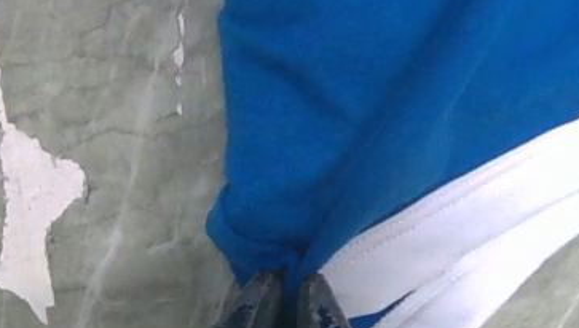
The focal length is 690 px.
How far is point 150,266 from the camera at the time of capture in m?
0.15

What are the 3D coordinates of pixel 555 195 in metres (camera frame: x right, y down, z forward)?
(0.071, 0.008, 0.179)

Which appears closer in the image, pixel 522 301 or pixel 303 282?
pixel 303 282

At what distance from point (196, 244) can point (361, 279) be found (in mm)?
39

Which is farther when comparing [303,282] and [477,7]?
[477,7]

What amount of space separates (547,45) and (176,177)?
99 millimetres

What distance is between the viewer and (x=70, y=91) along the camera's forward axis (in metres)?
0.14

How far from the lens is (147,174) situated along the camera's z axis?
14.5 centimetres

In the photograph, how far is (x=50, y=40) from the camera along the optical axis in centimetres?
13.4

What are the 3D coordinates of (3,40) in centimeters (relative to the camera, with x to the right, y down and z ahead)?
(-5.3, -2.3, 13.1)

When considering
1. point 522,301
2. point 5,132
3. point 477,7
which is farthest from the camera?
point 522,301

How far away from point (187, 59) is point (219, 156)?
0.02 m

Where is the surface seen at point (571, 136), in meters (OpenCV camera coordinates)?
(0.076, -0.007, 0.182)

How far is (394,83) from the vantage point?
0.499 ft

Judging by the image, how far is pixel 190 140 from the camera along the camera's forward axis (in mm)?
148

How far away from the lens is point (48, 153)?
13.7cm

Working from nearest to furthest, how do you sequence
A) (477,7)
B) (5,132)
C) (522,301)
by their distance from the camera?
1. (5,132)
2. (477,7)
3. (522,301)

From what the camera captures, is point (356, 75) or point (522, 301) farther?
point (522, 301)

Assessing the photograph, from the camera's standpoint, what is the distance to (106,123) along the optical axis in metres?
0.14

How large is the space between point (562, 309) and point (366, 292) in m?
0.08

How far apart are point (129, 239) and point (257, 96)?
0.132ft

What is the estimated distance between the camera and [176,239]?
0.490 feet

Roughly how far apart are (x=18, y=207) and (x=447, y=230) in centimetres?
9.6
